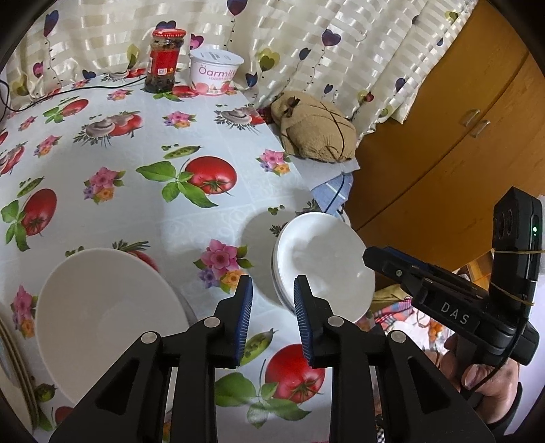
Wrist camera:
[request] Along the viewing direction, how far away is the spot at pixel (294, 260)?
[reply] 18.5 cm
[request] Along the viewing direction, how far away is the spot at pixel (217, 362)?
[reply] 6.5 cm
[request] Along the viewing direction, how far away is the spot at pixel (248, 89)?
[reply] 46.2 cm
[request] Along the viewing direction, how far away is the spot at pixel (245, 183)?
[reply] 26.7 cm
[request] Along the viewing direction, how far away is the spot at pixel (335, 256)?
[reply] 20.0 cm
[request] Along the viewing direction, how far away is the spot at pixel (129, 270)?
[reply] 10.9 cm
